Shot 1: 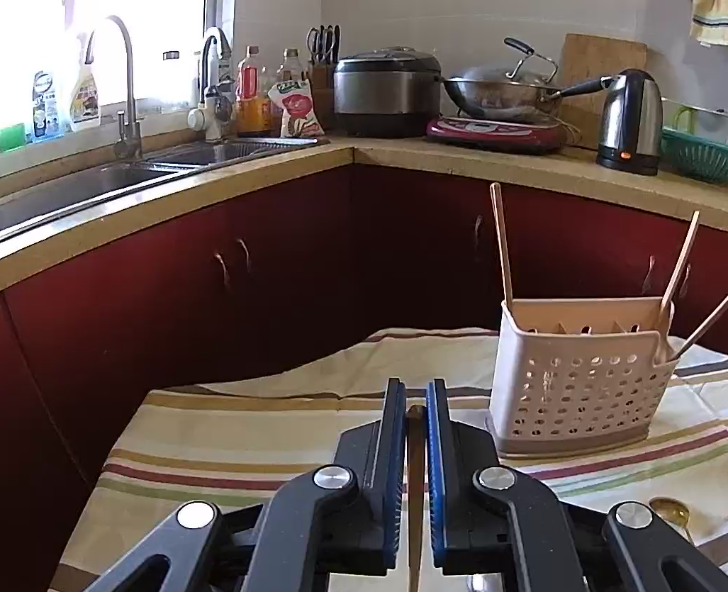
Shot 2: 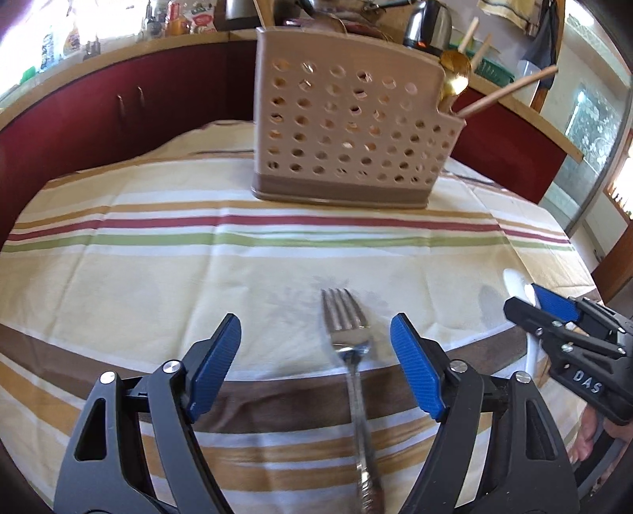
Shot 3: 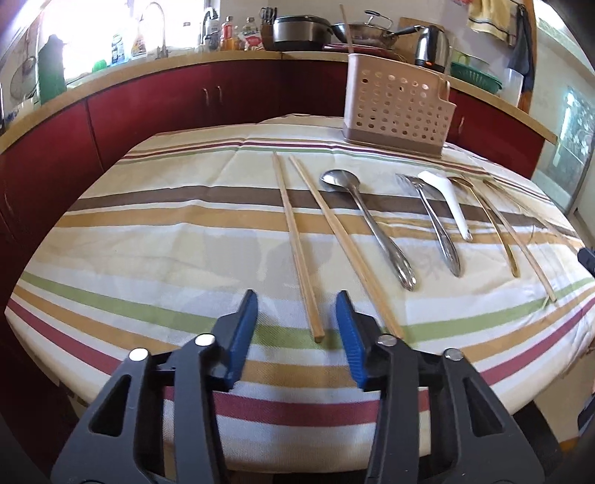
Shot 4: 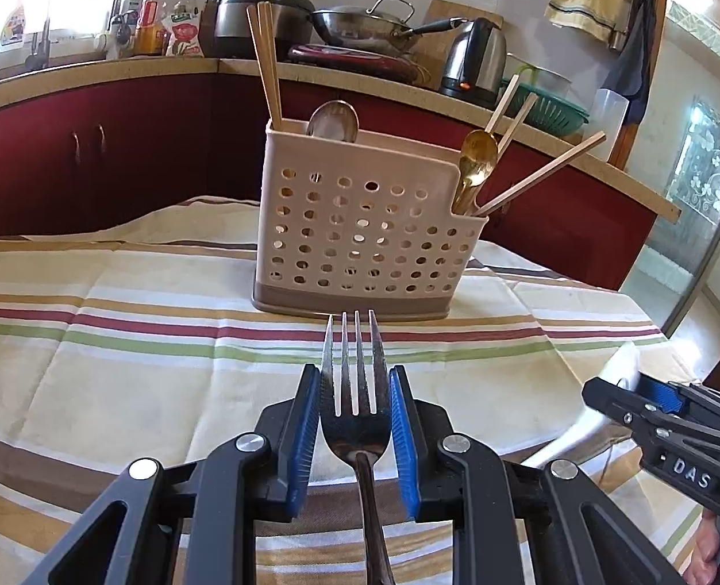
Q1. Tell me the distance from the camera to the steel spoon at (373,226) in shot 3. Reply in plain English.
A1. I'd say 17.7 cm.

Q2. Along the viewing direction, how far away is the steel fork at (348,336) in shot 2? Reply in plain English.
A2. Depth: 13.1 cm.

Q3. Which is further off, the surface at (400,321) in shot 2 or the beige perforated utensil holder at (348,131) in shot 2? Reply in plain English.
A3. The beige perforated utensil holder at (348,131) in shot 2, I'd say.

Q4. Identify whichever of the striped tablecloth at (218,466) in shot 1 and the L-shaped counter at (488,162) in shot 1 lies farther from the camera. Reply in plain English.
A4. The L-shaped counter is the more distant one.

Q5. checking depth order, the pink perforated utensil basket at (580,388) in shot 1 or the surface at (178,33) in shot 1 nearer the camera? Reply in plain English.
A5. The pink perforated utensil basket at (580,388) in shot 1 is nearer the lens.

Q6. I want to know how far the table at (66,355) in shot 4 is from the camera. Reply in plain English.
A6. 18.9 cm from the camera.

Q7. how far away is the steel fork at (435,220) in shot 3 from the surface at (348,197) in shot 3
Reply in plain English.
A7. Around 8.6 cm, point to point.

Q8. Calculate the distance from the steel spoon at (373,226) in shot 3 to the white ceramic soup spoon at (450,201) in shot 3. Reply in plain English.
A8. About 10.8 cm.

